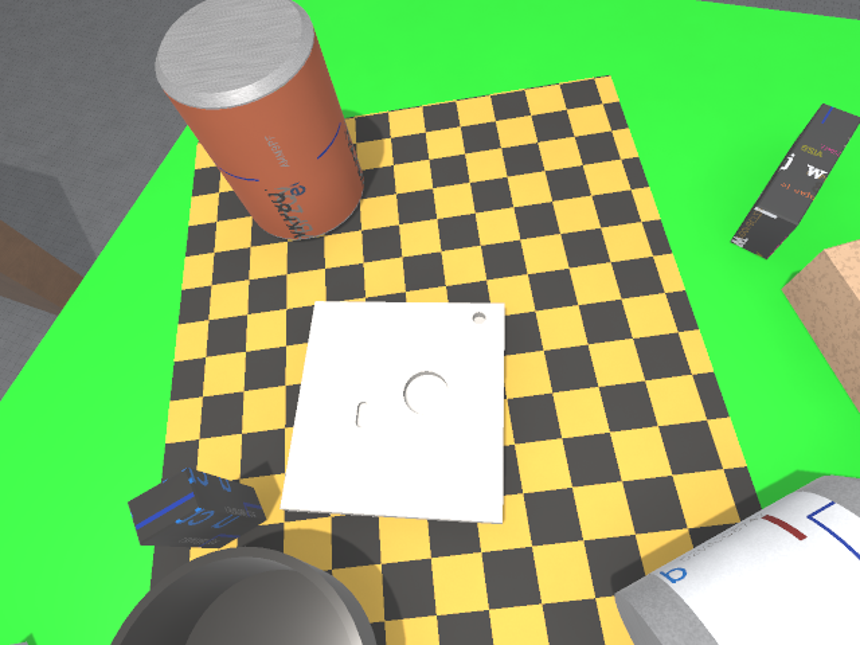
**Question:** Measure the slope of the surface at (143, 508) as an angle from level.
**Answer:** 0 degrees.

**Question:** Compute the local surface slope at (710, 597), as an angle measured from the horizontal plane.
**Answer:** 41 degrees.

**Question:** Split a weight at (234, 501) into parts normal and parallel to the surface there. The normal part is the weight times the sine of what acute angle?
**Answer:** 0 degrees.

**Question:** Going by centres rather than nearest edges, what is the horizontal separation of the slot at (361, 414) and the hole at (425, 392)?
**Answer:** 0.033m.

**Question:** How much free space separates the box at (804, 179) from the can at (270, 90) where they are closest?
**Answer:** 0.212m.

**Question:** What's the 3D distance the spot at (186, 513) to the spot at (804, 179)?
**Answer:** 0.319m.

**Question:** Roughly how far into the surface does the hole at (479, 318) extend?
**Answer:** 0.006m.

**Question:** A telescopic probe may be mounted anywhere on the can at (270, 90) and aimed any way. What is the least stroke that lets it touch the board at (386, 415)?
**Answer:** 0.047m.

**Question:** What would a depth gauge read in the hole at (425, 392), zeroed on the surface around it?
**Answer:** 0.006m.

